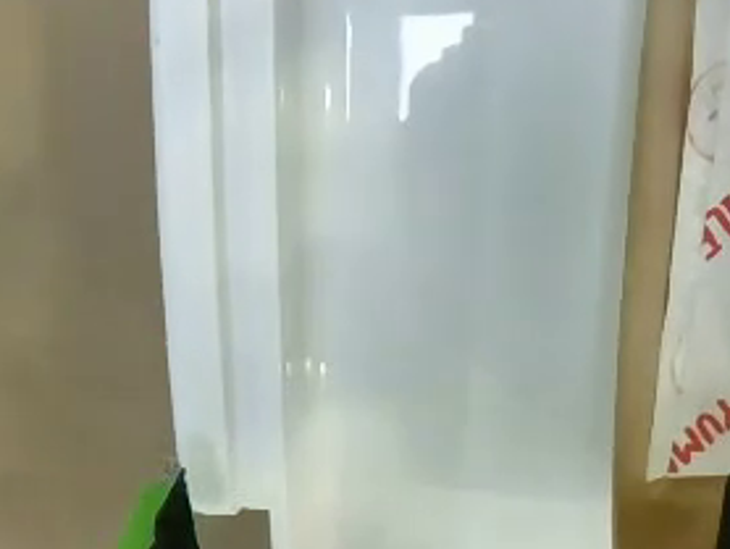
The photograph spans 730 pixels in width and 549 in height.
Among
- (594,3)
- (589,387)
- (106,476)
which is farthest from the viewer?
(106,476)

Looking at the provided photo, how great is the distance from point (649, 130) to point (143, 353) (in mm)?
108

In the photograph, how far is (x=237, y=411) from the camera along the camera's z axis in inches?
6.43

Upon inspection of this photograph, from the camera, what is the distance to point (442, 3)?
0.495ft

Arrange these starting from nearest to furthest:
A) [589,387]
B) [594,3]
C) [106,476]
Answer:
[594,3], [589,387], [106,476]

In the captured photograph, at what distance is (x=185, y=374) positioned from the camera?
0.16 metres

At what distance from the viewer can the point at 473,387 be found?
0.18 m

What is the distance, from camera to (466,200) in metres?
0.16

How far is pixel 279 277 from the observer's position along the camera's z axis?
0.16 m

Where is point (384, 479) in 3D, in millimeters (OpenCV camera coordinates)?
(4, 40, 184)

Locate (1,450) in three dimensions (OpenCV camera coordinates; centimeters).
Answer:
(-8.3, 4.1, 20.6)

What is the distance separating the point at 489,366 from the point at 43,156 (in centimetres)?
9.5

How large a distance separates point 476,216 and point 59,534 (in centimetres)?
12.6

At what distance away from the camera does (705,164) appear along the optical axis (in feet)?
0.50

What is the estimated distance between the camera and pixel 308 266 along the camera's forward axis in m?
0.17

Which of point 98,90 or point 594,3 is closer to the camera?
point 594,3

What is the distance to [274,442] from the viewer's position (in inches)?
6.52

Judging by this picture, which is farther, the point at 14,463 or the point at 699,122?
the point at 14,463

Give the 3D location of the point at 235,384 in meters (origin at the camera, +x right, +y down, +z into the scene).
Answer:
(-0.022, 0.019, 0.161)

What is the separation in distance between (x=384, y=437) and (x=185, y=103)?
7.6 centimetres

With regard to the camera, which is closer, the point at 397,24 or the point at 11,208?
the point at 397,24

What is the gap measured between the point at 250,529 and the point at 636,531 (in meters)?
0.08
